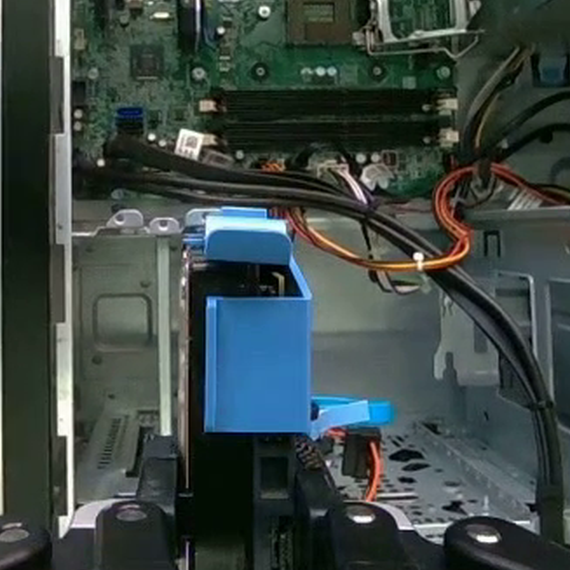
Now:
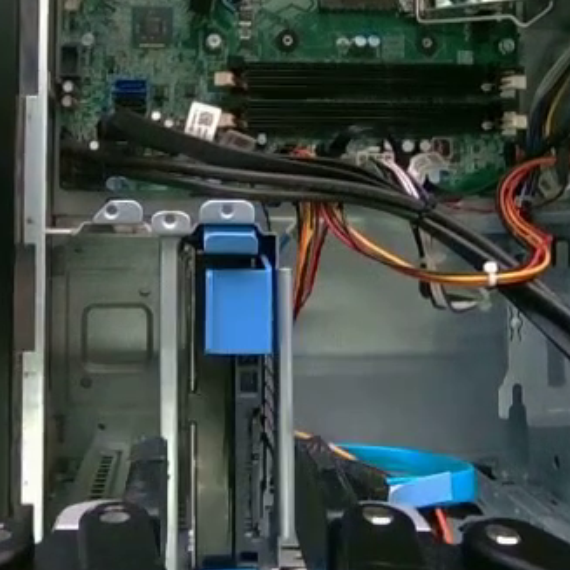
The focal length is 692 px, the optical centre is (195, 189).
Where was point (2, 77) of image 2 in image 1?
[38, 121]
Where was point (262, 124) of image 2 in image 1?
[239, 142]
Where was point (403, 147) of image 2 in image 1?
[357, 159]
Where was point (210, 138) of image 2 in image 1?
[195, 157]
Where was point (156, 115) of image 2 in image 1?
[151, 136]
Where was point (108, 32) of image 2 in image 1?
[111, 67]
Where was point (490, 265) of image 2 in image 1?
[418, 255]
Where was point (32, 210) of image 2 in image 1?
[61, 218]
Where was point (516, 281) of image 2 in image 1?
[439, 267]
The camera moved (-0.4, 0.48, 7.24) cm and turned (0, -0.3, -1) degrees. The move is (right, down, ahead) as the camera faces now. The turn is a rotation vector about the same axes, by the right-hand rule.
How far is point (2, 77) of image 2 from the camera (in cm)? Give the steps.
In image 1: (38, 121)
Lens distortion: small
Without the rotation = (38, 121) rotated by (0, 0.3, 1) degrees = (43, 118)
Parallax in x = 43 - 2 = 41 px
Pixels from centre = 43 - 195 = -152 px
Depth = (focal length * move right - pixels from centre * move ahead) / parallax = (692 * (-0.4) - (-152) * 7.24) / 41 = (-276.8 - (-1100.48)) / 41 = 823.68 / 41 = 20.1 cm
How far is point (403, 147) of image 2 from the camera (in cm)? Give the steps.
In image 1: (357, 159)
Lens distortion: small
Without the rotation = (357, 159) rotated by (0, 0.3, 1) degrees = (361, 162)
Parallax in x = 361 - 403 = -42 px
Pixels from centre = 361 - 195 = 166 px
Depth = (focal length * move right - pixels from centre * move ahead) / parallax = (692 * (-0.4) - 166 * 7.24) / (-42) = (-276.8 - 1201.84) / (-42) = -1478.64 / (-42) = 35.2 cm
